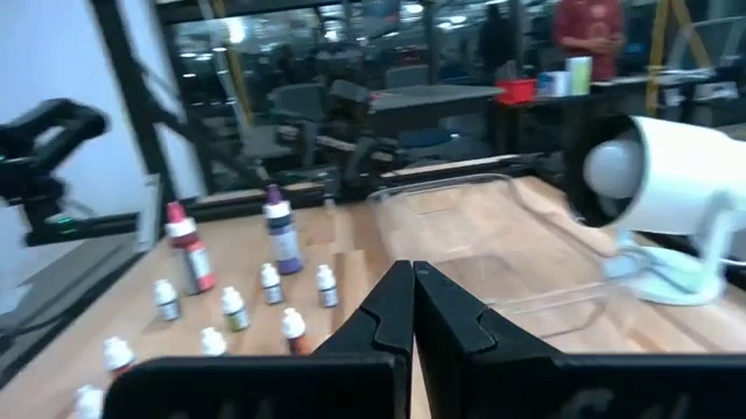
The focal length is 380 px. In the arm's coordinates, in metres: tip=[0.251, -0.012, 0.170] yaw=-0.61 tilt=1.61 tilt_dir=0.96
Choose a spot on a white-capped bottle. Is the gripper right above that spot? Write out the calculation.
White-capped bottle: pixel (271, 278)
Spot straight below the gripper: below the picture
Gap right in the picture ≈ -0.154 m
Gap up in the picture ≈ 0.289 m
Picture right, in the arm's axes = (cos(yaw), sin(yaw)) = (cos(-0.61), sin(-0.61)) = (0.820, -0.573)
Picture up, in the arm's axes = (-sin(yaw), cos(yaw)) = (0.573, 0.820)
Move = gap right × picture right + gap up × picture up = -0.154 × (0.820, -0.573) + 0.289 × (0.573, 0.820) = (0.039, 0.325) m
New position = tip + move = (0.251, -0.012) + (0.039, 0.325) = (0.290, 0.313) m
Distance to move = √(0.039² + 0.325²) = 0.327 m
Lined up (within 0.02 m)? 0.327 ≥ 0.02, so no
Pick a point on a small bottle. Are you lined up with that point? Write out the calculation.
Small bottle: pixel (234, 310)
Spot straight below the gripper: below the picture
Gap right in the picture ≈ -0.182 m
Gap up in the picture ≈ 0.243 m
Picture right, in the arm's axes = (cos(yaw), sin(yaw)) = (cos(-0.61), sin(-0.61)) = (0.820, -0.573)
Picture up, in the arm's axes = (-sin(yaw), cos(yaw)) = (0.573, 0.820)
Move = gap right × picture right + gap up × picture up = -0.182 × (0.820, -0.573) + 0.243 × (0.573, 0.820) = (-0.010, 0.304) m
New position = tip + move = (0.251, -0.012) + (-0.010, 0.304) = (0.241, 0.292) m
Distance to move = √((-0.010)² + 0.304²) = 0.304 m
Lined up (within 0.02 m)? 0.304 ≥ 0.02, so no
